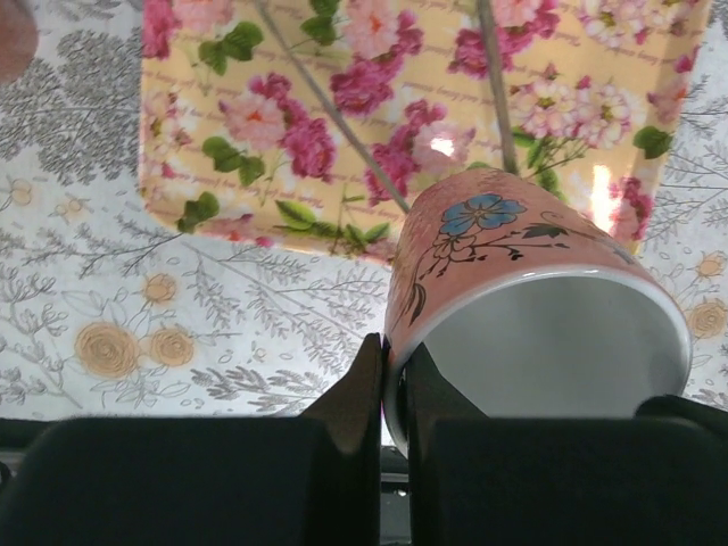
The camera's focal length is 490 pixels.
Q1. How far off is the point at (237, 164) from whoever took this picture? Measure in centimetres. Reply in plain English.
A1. The distance between the lens and the point at (237, 164) is 29.1 centimetres.

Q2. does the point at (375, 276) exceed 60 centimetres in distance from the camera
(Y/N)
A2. N.

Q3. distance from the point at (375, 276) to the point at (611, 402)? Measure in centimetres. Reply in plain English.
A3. The direct distance between the point at (375, 276) and the point at (611, 402) works out to 18.5 centimetres.

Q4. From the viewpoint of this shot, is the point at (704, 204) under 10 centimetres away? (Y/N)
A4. N.

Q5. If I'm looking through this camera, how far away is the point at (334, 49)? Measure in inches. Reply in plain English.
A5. The point at (334, 49) is at a depth of 10.7 inches.

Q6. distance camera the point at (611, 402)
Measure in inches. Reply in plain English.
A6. The point at (611, 402) appears at a camera distance of 5.6 inches.

